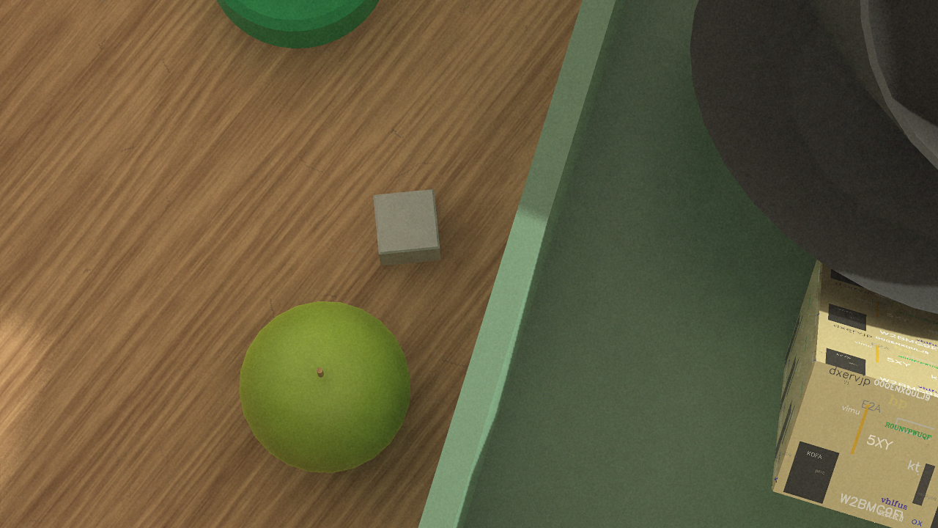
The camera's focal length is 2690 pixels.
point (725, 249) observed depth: 1198 millimeters
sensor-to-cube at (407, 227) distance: 1175 millimeters
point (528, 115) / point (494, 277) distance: 76 millimeters
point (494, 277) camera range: 1198 millimeters
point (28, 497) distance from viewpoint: 1179 millimeters
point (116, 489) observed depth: 1179 millimeters
